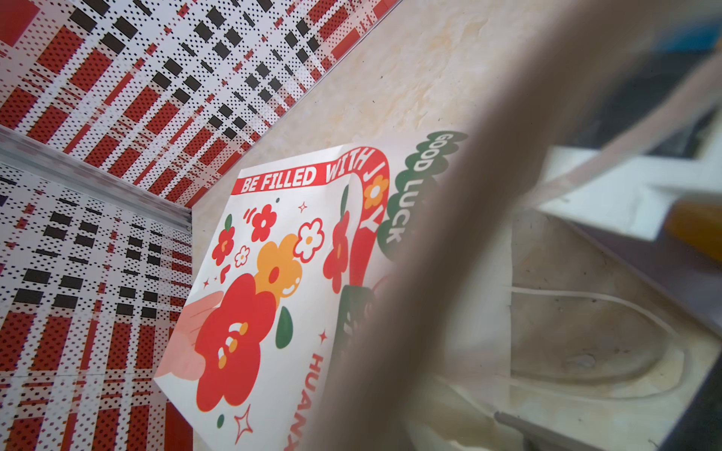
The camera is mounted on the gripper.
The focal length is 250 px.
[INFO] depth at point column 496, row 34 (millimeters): 335
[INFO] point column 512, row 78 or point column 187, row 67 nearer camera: point column 512, row 78
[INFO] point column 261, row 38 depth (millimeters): 477
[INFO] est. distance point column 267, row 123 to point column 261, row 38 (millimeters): 155
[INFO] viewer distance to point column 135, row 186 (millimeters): 533
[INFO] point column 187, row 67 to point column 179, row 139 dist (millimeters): 136
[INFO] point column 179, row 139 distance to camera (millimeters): 518
